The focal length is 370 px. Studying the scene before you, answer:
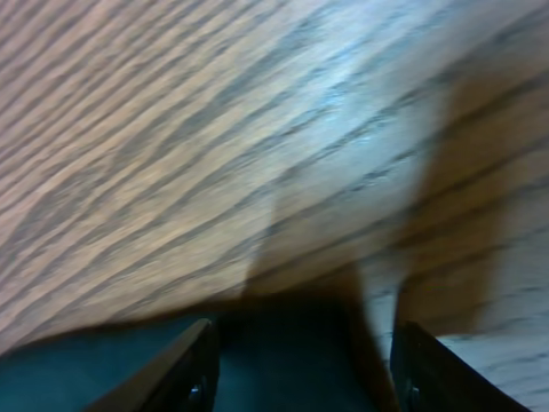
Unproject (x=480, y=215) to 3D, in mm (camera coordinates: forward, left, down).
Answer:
(83, -48, 2)

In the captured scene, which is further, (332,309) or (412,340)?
(332,309)

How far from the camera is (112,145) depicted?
4.64 inches

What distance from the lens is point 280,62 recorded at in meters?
0.09

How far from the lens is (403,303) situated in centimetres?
9.6

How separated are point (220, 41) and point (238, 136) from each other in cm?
2.4

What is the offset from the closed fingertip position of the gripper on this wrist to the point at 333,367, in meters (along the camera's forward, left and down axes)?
(0.010, -0.009, 0.012)

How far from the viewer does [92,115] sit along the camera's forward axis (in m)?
0.12

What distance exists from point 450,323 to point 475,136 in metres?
0.05

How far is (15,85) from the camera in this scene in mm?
126

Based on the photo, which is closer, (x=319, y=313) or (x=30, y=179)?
(x=319, y=313)

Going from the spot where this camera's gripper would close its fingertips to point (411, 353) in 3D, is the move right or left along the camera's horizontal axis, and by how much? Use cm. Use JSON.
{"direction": "right", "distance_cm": 2.2}

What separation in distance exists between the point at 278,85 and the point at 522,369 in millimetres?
94

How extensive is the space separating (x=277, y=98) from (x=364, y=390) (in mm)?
85

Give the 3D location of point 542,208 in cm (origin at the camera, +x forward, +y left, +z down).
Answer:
(7.7, -6.0, 0.1)

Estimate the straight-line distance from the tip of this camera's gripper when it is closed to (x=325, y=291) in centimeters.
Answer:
1.5

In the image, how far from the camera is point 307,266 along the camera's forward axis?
0.340 feet

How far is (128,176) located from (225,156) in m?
0.04

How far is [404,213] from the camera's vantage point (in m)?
0.09

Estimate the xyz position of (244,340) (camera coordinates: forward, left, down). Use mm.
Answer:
(117, 9, 42)

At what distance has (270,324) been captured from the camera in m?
0.11

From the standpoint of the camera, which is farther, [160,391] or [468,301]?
[468,301]

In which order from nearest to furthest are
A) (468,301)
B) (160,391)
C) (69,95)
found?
(160,391), (468,301), (69,95)

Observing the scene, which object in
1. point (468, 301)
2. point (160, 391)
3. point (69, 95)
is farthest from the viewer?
point (69, 95)

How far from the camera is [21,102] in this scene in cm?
12.7

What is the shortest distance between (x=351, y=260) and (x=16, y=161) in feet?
0.39

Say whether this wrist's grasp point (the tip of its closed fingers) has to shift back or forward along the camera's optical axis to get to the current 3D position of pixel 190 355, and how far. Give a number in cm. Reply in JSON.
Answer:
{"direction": "back", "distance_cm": 1.9}
